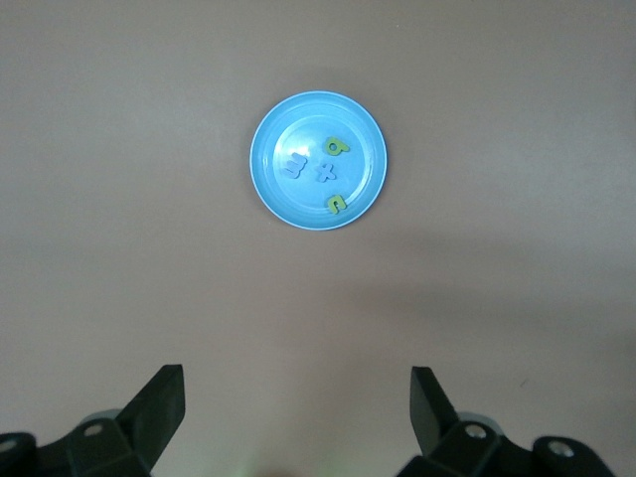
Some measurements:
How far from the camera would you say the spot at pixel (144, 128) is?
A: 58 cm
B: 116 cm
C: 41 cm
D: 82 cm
A: 58 cm
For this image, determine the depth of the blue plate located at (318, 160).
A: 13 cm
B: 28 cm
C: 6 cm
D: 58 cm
D: 58 cm
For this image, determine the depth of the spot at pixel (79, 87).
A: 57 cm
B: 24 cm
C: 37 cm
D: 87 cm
A: 57 cm
